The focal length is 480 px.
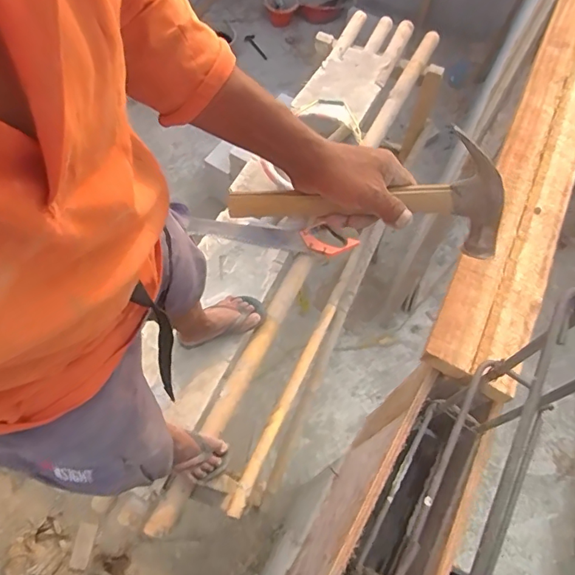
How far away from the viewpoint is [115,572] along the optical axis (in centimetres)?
224.9

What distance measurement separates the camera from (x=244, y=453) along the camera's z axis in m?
2.571

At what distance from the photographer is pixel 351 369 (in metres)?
2.729

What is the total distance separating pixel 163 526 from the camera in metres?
1.107

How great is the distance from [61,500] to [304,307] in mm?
1605

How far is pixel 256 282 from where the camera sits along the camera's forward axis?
4.440ft

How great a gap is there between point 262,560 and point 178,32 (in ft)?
8.213

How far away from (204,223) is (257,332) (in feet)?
1.211

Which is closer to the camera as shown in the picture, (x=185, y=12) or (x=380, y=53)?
(x=185, y=12)

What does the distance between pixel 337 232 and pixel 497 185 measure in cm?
96.4

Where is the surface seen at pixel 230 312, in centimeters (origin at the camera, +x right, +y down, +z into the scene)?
(-14.7, 6.5, 124.3)

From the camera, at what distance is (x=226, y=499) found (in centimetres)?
116.4

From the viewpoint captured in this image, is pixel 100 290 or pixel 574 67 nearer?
pixel 100 290

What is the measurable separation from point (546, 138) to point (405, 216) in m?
0.430

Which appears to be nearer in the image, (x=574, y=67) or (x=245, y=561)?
(x=574, y=67)

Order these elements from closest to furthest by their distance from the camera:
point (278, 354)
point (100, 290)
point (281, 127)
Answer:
point (100, 290), point (281, 127), point (278, 354)

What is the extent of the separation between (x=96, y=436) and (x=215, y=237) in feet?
2.971

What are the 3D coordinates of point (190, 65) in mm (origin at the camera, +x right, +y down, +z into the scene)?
(-80, -182, 388)

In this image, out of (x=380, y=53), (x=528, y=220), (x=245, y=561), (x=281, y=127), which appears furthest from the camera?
(x=245, y=561)

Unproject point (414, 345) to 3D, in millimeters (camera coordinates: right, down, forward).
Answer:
(708, 321, 2642)

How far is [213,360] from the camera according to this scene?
1.251 meters

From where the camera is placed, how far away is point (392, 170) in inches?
17.48

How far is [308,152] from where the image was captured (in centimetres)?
43.3
